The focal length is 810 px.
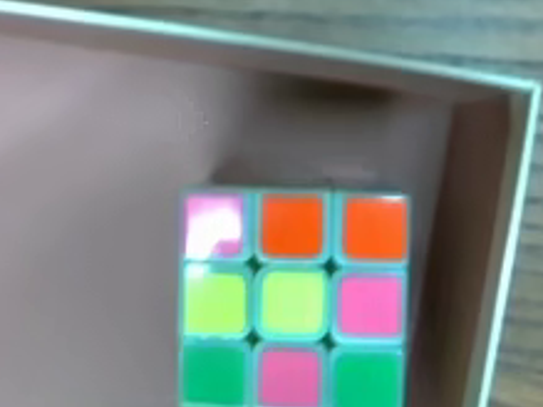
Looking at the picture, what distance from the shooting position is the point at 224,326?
196 mm

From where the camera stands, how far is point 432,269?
0.235 meters

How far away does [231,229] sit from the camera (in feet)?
0.636

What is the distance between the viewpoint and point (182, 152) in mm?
250

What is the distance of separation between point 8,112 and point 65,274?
0.179 ft

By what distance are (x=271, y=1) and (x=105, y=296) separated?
10.6 centimetres

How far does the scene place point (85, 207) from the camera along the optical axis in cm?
25.4

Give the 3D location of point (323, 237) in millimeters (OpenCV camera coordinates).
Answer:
(12, 8, 193)

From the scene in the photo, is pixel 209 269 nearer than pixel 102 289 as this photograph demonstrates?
Yes

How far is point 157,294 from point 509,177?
0.130 metres

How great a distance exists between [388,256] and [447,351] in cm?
2.6

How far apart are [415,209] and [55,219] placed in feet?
0.370

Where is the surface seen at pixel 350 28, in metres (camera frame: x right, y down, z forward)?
(0.024, -0.053, 0.246)

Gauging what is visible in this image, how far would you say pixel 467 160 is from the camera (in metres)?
0.211

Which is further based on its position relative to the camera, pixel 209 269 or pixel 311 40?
pixel 311 40

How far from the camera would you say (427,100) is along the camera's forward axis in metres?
0.245

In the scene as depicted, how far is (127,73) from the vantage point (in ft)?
0.818

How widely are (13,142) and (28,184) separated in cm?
1.4

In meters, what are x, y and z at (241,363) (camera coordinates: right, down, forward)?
(-0.007, 0.039, 0.196)

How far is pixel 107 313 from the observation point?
0.256m
